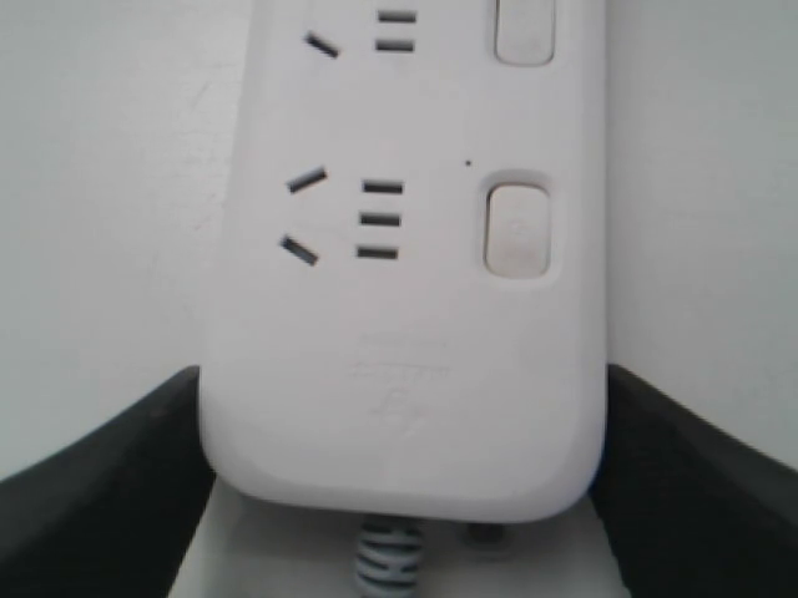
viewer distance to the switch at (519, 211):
0.112 m.
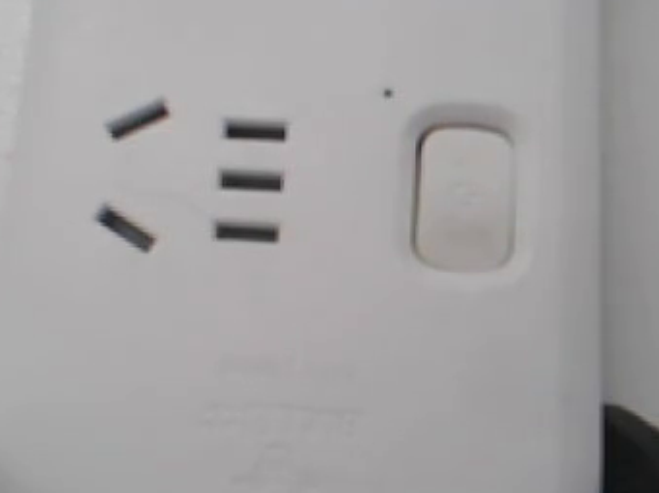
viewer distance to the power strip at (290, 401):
0.102 m.
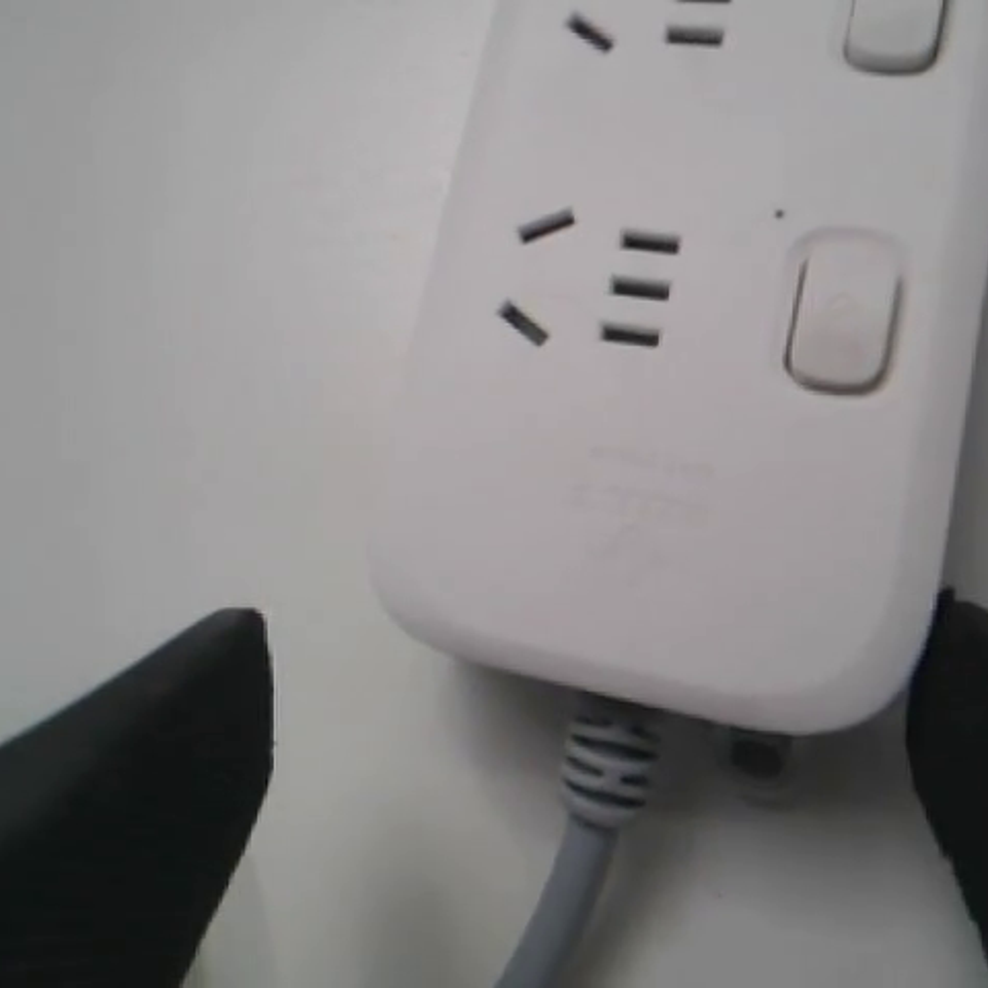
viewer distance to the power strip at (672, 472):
0.111 m.
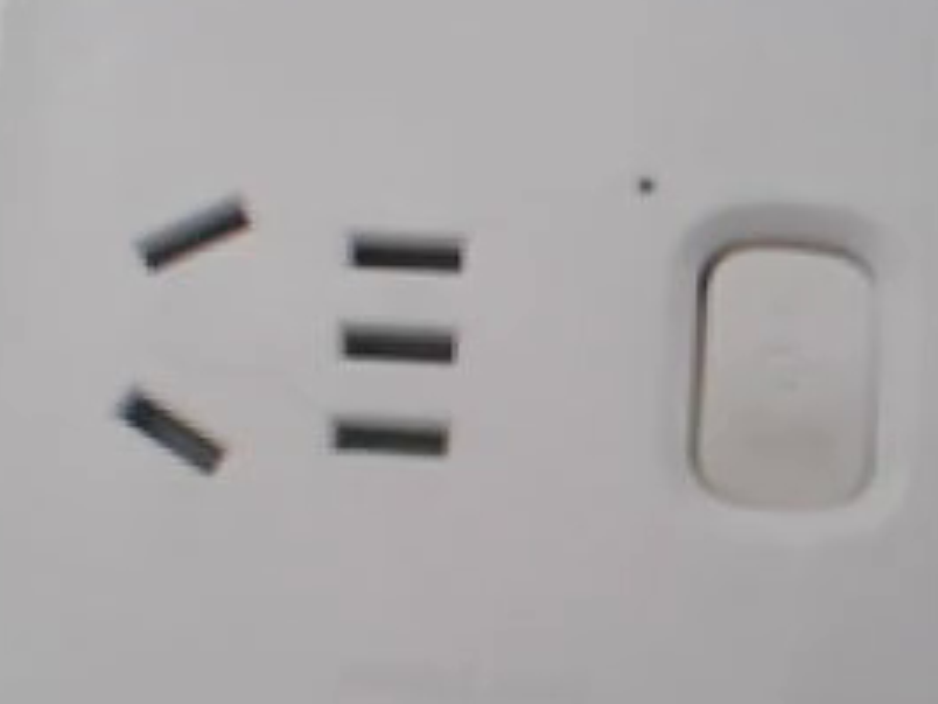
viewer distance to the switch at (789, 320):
0.110 m.
